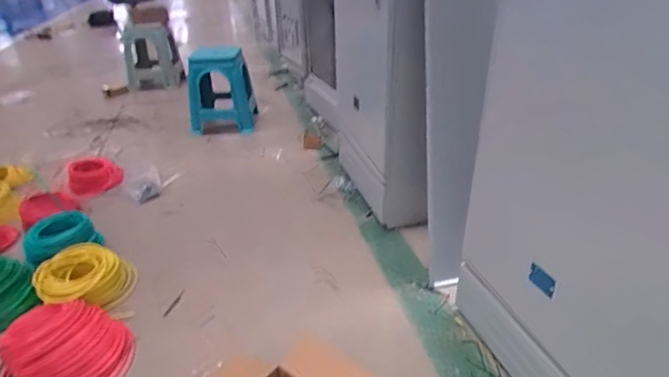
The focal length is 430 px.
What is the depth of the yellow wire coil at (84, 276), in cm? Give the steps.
Edge pixels: (35, 270), (137, 280)
True size ~ 32.1 cm
Size in the image = sqrt((137 - 35)**2 + (280 - 270)**2) = 102 px
Depth = focal length * true size / size in the image = 430 * 32.1 / 102 = 135.3 cm
